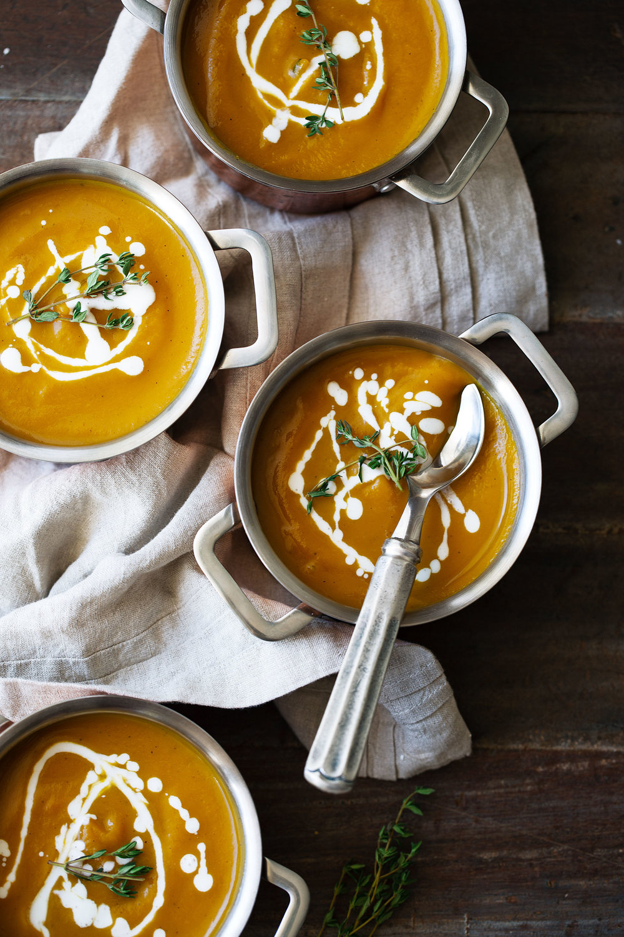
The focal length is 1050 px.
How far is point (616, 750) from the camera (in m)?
0.530
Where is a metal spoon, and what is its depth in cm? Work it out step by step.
Pixel: (385, 612)
Edges: (321, 789), (472, 384)
Size in pixels = sqrt((472 - 321)^2 + (789 - 384)^2) = 432 px
True size: about 16.7 cm
Depth = focal length * true size / size in pixels = 1050 * 16.7 / 432 = 40.6 cm
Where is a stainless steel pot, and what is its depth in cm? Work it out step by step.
Pixel: (427, 344)
Edges: (214, 583), (548, 355)
Size in pixels = sqrt((548 - 214)^2 + (583 - 355)^2) = 404 px
True size: about 17.7 cm
Depth = focal length * true size / size in pixels = 1050 * 17.7 / 404 = 46.0 cm
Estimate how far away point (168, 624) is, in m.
0.487
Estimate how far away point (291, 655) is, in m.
0.479
